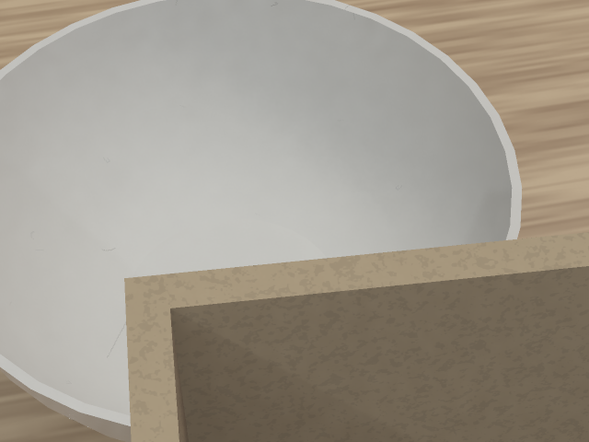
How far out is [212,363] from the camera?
257 millimetres

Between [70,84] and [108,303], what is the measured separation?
2.99 inches

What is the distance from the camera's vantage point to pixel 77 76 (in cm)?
45.9

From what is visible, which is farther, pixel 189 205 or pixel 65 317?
pixel 189 205

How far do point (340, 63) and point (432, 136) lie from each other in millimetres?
44

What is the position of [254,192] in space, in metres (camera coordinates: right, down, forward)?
(-0.014, -0.010, 0.481)

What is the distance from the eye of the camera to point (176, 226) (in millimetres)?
473

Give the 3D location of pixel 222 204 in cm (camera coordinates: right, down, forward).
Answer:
(-2.6, -0.6, 47.9)

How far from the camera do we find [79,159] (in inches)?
18.29

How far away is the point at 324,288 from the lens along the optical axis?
24.5 cm

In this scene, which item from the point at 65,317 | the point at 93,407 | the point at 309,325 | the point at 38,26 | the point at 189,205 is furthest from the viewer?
the point at 38,26

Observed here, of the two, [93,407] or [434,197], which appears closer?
[93,407]

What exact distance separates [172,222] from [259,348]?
223 mm

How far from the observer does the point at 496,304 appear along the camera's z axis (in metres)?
0.254

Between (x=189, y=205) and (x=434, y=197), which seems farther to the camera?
(x=189, y=205)

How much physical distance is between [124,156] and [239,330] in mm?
232

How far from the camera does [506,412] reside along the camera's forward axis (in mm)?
283

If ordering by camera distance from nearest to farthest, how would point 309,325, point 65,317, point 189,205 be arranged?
point 309,325 → point 65,317 → point 189,205

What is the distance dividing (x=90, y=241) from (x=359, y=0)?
169mm

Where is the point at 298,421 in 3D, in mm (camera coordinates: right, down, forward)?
(1, 41, 277)

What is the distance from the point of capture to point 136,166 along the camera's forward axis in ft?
1.559

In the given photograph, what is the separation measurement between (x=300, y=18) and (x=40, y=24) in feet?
0.452

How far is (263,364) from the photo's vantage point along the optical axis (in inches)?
10.22
